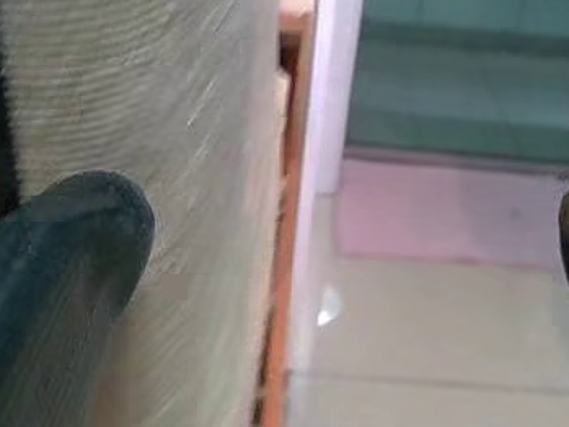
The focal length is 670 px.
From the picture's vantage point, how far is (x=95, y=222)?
0.082m

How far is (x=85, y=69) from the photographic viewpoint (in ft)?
0.335

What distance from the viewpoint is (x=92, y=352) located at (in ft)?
0.271

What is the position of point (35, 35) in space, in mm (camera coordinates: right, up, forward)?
(-38, 27, 98)

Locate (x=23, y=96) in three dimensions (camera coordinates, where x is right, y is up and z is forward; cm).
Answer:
(-4.2, 1.8, 10.4)

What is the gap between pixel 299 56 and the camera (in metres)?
0.675

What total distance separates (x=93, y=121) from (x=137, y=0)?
0.021 metres

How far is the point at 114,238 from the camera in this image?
3.40 inches

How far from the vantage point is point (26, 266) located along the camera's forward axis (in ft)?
0.226

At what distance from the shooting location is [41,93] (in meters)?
0.104

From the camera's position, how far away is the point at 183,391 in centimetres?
17.9

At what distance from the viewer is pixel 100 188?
9.0 centimetres

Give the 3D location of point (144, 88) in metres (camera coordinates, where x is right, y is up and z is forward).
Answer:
(-0.023, 0.020, 0.108)
